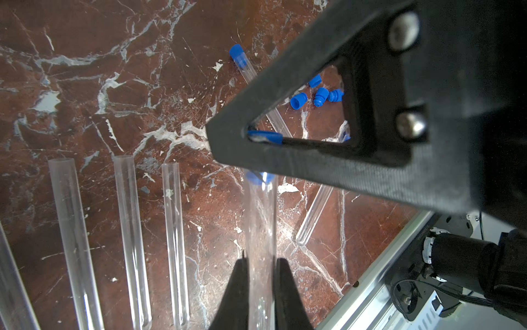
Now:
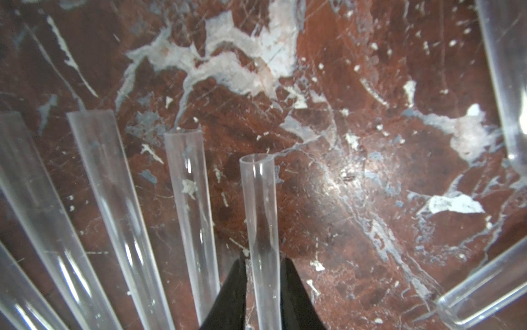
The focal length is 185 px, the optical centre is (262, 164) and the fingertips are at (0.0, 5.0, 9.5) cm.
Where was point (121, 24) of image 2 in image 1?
[143, 123]
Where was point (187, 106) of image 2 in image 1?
[170, 154]
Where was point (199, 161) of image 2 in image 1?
[176, 178]
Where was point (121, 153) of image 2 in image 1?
[133, 178]
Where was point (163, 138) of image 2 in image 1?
[156, 169]
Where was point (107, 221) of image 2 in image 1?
[121, 223]
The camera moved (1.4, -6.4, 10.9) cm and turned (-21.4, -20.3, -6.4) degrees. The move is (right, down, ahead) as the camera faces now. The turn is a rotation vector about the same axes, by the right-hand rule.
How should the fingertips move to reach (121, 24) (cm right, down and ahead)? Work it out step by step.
In image 1: (143, 123)
Lens distortion: small
With the camera's turn undone = (143, 123) rotated by (21.4, 20.3, 6.4) degrees = (219, 42)
Parallax in x = 219 - 121 = 98 px
Pixels from centre = 219 - 262 = -43 px
Depth = (focal length * move right - pixels from centre * move ahead) / parallax = (185 * 1.4 - (-43) * 10.9) / 98 = (259 - (-468.7)) / 98 = 727.7 / 98 = 7.4 cm
Right of the camera ~ -5.7 cm
Down from the camera ~ -5.3 cm
Offset = (right, down, depth) - fingertips = (-5.7, -5.3, 7.4) - (0.0, 5.0, 9.5) = (-5.7, -10.3, -2.1) cm
Between the fingers? no
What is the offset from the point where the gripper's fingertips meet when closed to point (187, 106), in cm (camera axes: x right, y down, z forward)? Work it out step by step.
In image 1: (170, 154)
Lens distortion: small
With the camera's turn undone = (170, 154) rotated by (21.4, 20.3, 6.4) degrees = (243, 77)
Parallax in x = 243 - 187 = 56 px
Pixels from centre = 243 - 262 = -19 px
Depth = (focal length * move right - pixels from centre * move ahead) / parallax = (185 * 1.4 - (-19) * 10.9) / 56 = (259 - (-207.1)) / 56 = 466.1 / 56 = 8.3 cm
Right of the camera ~ -3.4 cm
Down from the camera ~ -2.4 cm
Offset = (right, down, depth) - fingertips = (-3.4, -2.4, 8.3) - (0.0, 5.0, 9.5) = (-3.4, -7.4, -1.2) cm
Between the fingers? no
